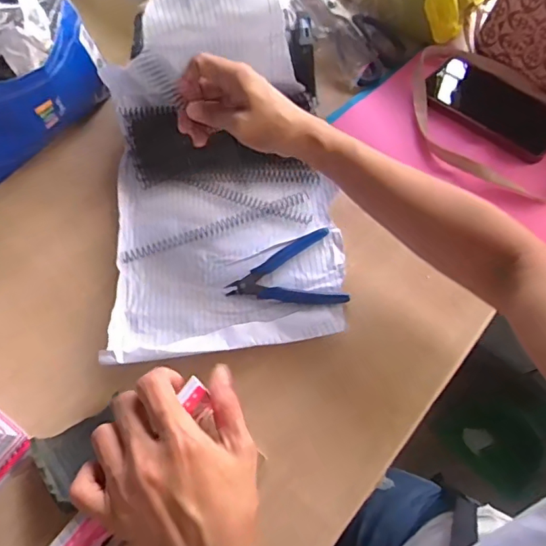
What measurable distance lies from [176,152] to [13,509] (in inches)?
15.26

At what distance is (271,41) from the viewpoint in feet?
1.707

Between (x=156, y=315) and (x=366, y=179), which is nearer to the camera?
(x=366, y=179)

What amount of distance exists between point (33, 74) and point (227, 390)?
1.211 feet

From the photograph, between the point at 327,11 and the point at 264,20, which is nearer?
the point at 264,20

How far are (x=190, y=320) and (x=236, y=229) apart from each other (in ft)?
0.382

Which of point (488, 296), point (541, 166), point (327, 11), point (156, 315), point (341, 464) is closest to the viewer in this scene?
point (488, 296)

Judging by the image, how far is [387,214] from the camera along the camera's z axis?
0.426 meters

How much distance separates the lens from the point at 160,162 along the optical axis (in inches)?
22.51

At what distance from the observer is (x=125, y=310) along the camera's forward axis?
0.496 m

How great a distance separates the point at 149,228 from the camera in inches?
21.55

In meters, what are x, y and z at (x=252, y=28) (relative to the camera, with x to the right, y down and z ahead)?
(-0.021, -0.248, 0.507)

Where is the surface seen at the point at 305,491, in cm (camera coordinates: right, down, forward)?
(2.9, 19.4, 43.9)

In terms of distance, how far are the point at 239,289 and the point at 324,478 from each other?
198 millimetres

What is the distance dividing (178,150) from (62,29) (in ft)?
0.526

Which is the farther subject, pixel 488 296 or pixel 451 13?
pixel 451 13

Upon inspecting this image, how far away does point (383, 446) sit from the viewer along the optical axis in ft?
1.490

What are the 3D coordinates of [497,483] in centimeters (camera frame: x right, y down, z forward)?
(59.9, 56.2, 130.1)

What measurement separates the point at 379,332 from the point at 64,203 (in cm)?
38.2

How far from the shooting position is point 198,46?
19.77 inches

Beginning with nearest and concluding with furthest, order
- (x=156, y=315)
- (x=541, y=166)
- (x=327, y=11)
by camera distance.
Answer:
(x=156, y=315)
(x=541, y=166)
(x=327, y=11)

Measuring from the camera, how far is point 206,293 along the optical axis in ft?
1.680

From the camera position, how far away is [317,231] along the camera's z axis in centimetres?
53.5
